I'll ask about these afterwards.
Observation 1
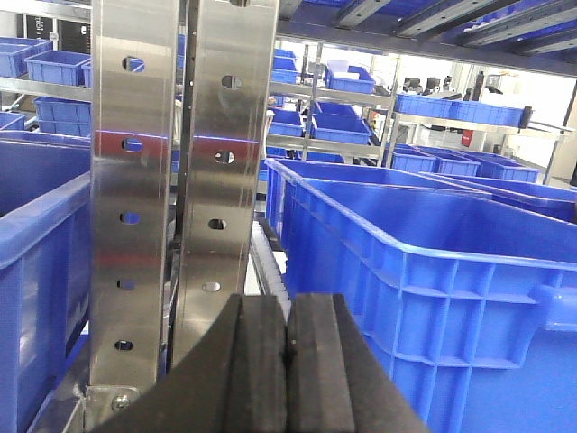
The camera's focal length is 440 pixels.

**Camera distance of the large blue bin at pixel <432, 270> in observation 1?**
About 28.6 centimeters.

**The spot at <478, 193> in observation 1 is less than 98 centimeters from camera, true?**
Yes.

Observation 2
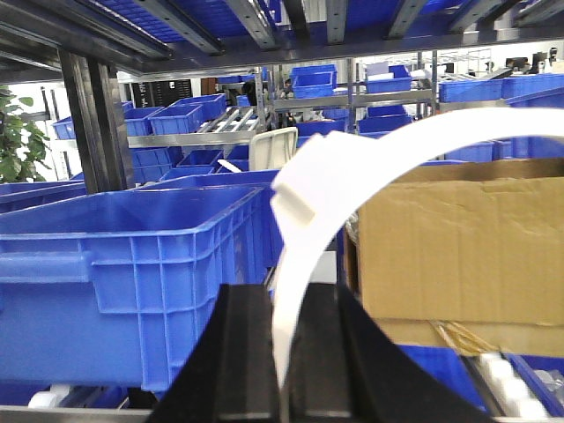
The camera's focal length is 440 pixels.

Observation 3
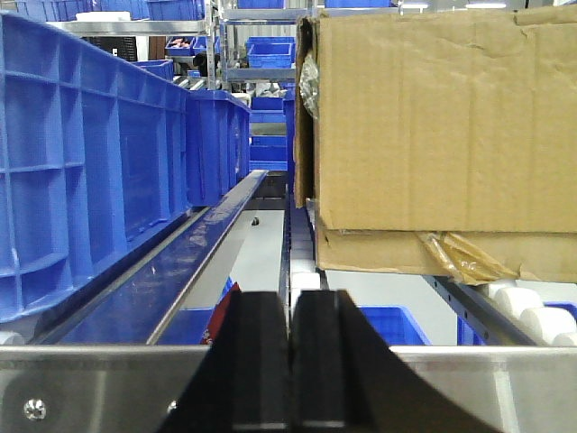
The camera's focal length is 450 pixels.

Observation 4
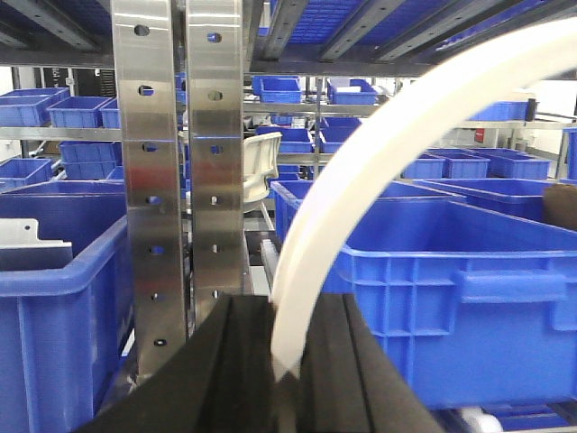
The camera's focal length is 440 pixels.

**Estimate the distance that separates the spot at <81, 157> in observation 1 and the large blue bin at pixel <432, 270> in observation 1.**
About 49.4 centimeters.

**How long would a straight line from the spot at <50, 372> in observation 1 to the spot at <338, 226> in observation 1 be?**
About 26.1 centimeters.

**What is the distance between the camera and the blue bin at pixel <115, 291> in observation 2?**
About 41.1 centimeters.

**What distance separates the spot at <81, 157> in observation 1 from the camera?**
About 60.2 centimeters.

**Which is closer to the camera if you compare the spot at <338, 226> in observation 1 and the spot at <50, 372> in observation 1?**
The spot at <50, 372> in observation 1.

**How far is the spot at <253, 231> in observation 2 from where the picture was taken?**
About 68.2 centimeters.

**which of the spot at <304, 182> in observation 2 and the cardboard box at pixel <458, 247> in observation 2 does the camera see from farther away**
The cardboard box at pixel <458, 247> in observation 2.

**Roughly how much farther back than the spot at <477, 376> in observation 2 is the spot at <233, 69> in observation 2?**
About 56.0 centimeters.

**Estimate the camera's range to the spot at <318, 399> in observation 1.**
About 7.4 centimeters.

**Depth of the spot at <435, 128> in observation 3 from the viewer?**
About 31.8 centimeters.

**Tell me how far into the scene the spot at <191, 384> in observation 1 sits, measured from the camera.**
About 7.6 centimeters.

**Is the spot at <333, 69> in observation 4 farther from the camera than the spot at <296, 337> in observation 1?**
Yes.

